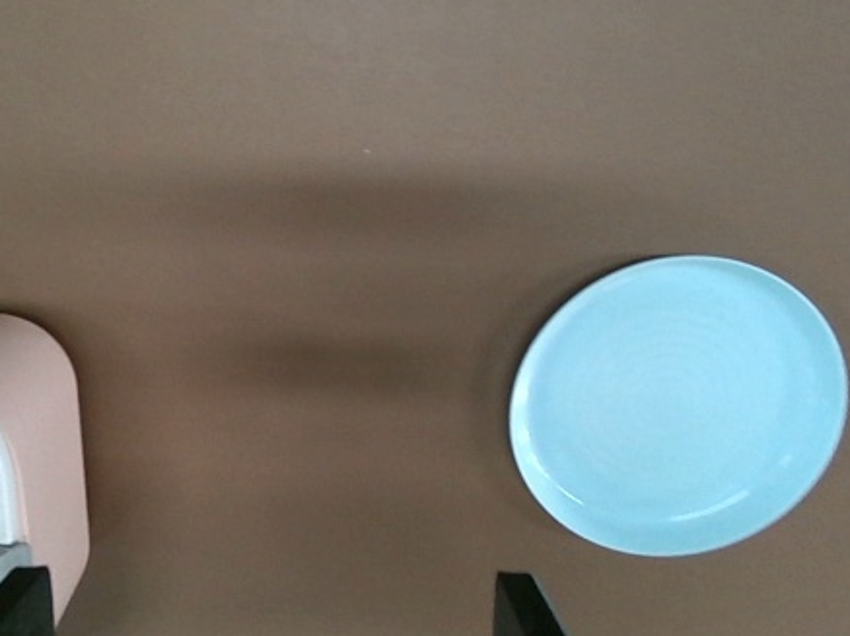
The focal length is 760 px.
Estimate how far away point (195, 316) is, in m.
0.451
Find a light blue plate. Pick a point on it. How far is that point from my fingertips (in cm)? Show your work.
Where the fingertips would meet: at (282, 590), depth ≈ 16.4 cm
Light blue plate: at (679, 405), depth ≈ 44.1 cm
Forward = object depth - fingertip depth = 44.1 - 16.4 = 27.7 cm
Right of the fingertips ≈ 21.6 cm
Down from the fingertips ≈ -0.7 cm
Total distance = √(forward² + right² + down²) = √(27.7² + 21.6² + (-0.7)²) = 35.1 cm
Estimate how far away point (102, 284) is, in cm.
45.1
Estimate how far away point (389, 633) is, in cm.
50.4
